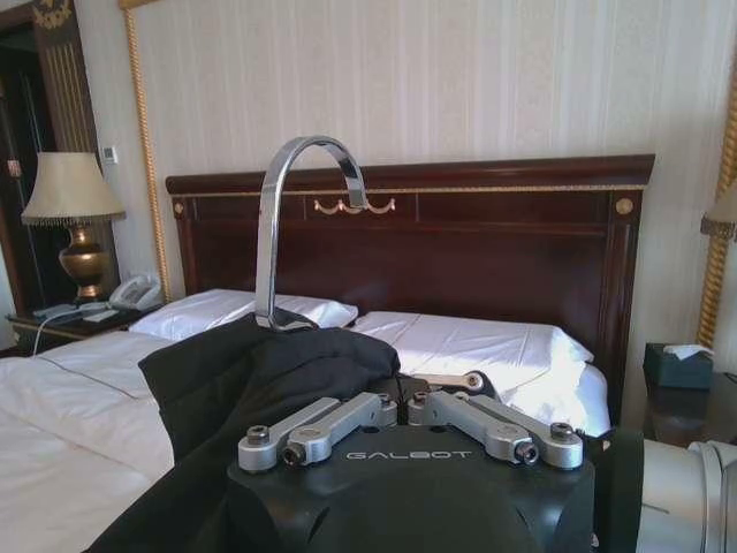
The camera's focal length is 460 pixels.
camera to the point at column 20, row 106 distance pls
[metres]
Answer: Roughly 2.970 metres.
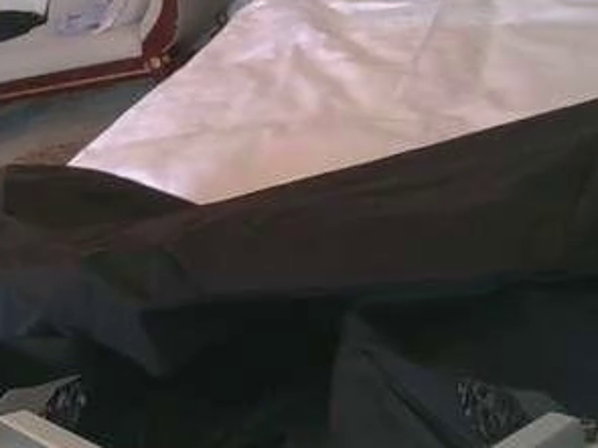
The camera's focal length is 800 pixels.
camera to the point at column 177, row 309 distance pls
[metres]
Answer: Roughly 0.320 metres.
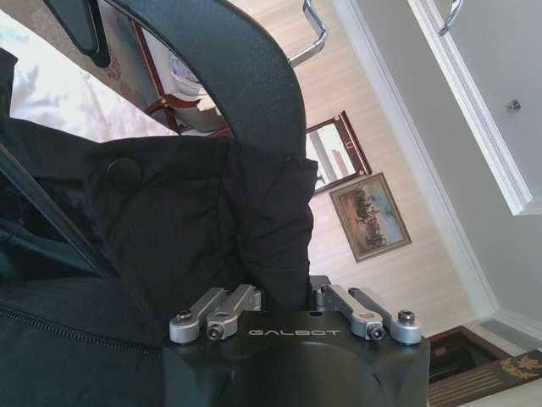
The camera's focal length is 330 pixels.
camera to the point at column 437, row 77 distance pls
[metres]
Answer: Roughly 2.755 metres.
